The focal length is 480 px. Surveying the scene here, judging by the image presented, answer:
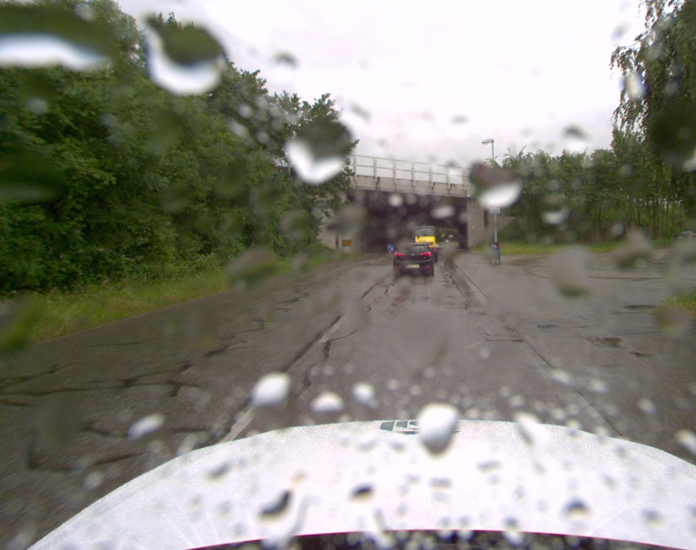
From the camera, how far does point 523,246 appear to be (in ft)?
154

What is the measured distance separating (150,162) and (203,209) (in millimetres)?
5631

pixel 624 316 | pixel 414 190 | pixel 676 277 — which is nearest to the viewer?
pixel 624 316

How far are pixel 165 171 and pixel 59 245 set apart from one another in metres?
5.40

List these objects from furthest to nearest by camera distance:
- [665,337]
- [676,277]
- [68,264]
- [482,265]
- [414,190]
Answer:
[414,190] > [482,265] > [676,277] > [68,264] > [665,337]

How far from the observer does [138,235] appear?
16.1 metres

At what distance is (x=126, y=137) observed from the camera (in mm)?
12935

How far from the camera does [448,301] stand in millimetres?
11445

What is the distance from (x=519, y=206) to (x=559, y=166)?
641 centimetres

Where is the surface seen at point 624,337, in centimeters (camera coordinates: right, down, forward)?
(406, 91, 660)

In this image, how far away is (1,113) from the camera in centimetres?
1199

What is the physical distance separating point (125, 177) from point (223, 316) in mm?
5858

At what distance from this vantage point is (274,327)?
883cm

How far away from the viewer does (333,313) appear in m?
10.3

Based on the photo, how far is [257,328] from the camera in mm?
8777

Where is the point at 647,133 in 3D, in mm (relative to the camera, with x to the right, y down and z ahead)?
(5963, -2750, 8644)

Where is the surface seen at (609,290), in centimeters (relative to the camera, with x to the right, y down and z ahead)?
(717, 45, 1233)

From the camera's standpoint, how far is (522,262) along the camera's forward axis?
26355 mm

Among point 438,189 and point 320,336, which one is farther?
point 438,189

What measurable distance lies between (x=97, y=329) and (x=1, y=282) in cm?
404

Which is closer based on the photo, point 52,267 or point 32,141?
point 32,141

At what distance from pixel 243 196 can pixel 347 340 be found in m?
18.7

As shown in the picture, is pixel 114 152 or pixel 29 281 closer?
pixel 29 281
